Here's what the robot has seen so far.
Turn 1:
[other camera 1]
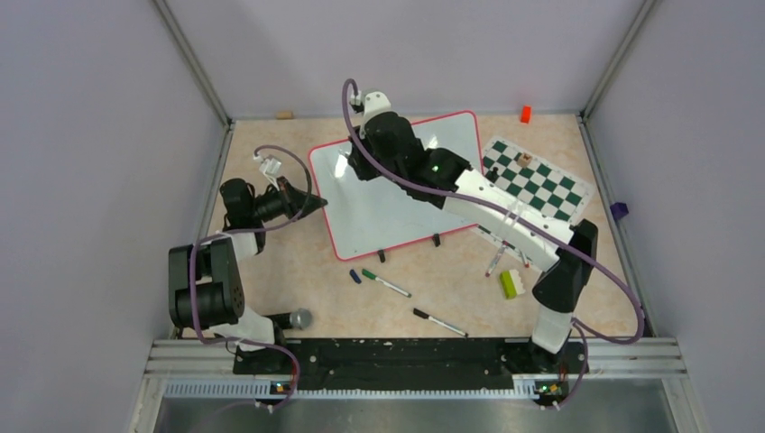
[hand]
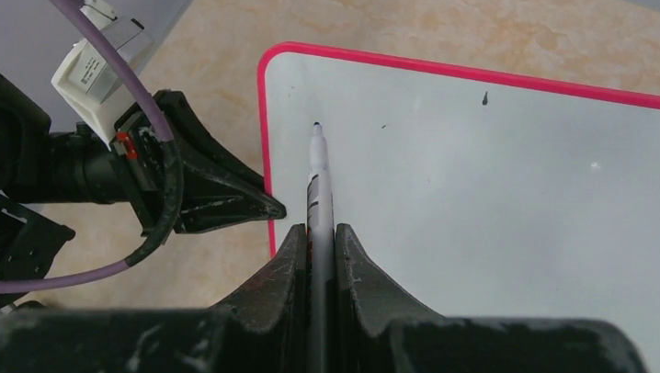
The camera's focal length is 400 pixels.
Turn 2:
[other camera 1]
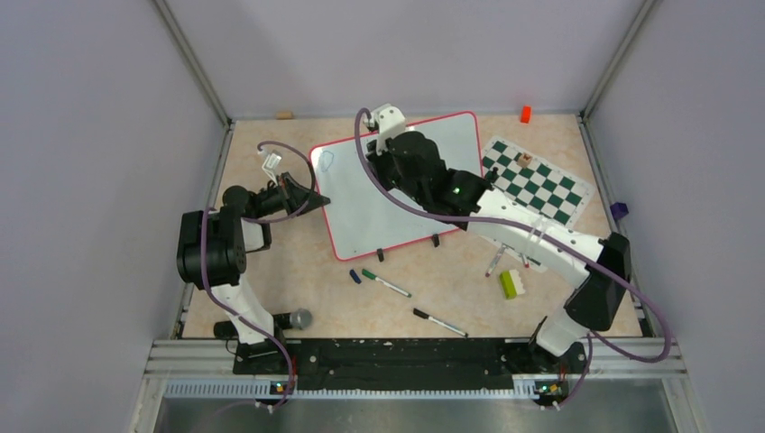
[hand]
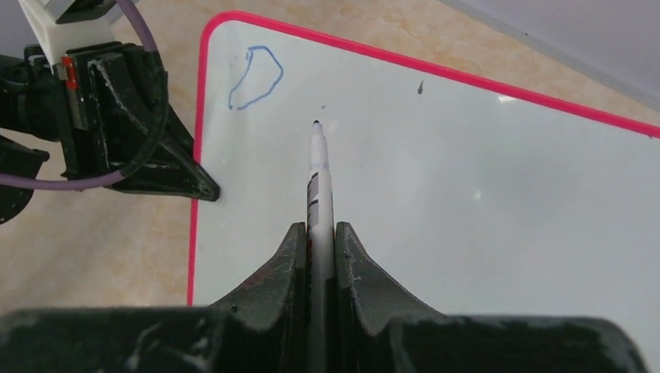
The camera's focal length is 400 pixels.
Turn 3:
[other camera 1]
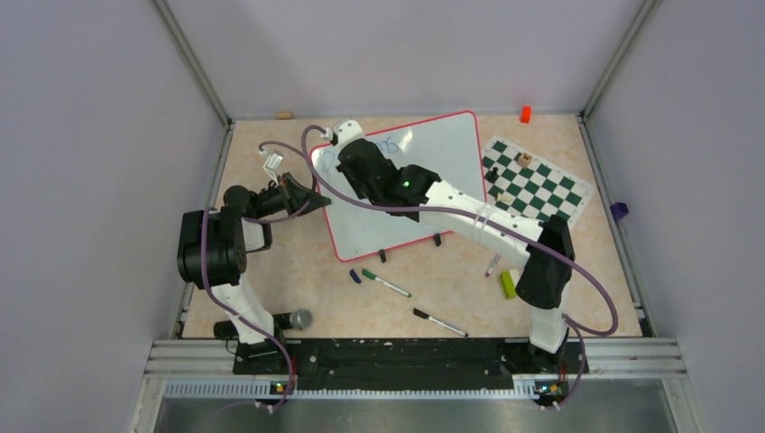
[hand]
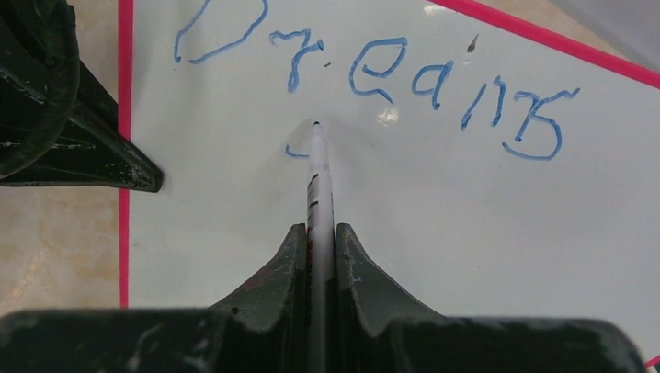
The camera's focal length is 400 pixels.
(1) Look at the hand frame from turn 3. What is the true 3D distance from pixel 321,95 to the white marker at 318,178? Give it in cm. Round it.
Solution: 5
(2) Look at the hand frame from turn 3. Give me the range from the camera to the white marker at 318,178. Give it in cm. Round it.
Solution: 16
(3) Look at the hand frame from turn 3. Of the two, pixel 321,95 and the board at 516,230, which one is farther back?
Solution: board at 516,230
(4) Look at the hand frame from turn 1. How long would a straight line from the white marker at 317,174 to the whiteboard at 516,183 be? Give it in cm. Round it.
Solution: 14
